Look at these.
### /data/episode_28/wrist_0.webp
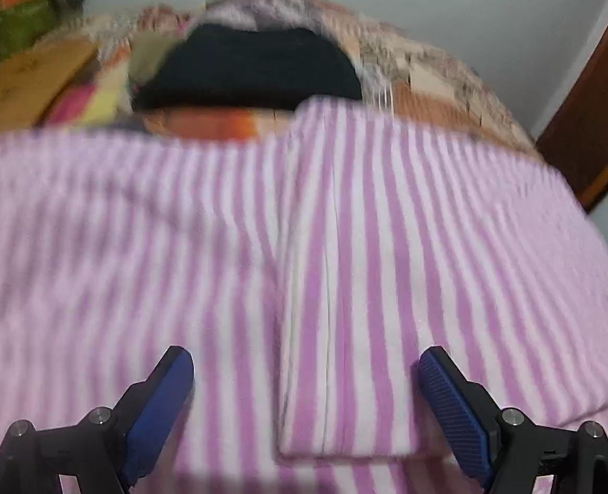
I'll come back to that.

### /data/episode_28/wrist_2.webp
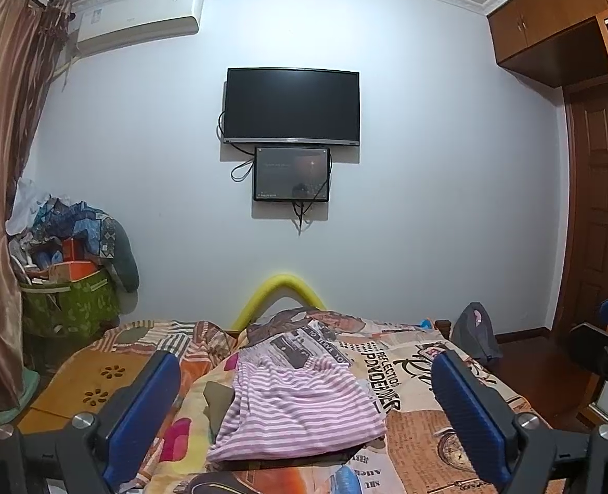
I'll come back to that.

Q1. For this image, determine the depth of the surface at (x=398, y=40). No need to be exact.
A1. The camera is separated from the surface at (x=398, y=40) by 163 cm.

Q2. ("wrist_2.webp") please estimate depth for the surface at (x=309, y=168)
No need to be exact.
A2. Measured from the camera, the surface at (x=309, y=168) is 163 cm away.

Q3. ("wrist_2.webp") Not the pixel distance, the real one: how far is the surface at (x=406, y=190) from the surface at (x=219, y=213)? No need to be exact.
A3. Going straight from the surface at (x=406, y=190) to the surface at (x=219, y=213) covers 106 cm.

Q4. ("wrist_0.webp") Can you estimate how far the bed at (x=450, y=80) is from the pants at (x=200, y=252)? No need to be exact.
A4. Between the pants at (x=200, y=252) and the bed at (x=450, y=80), the distance is 51 cm.

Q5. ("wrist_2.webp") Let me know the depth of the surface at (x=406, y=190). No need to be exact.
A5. Looking through the camera, the surface at (x=406, y=190) is about 176 cm away.

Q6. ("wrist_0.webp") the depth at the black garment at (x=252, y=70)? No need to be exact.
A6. Seen from the camera, the black garment at (x=252, y=70) lies at a depth of 31 cm.

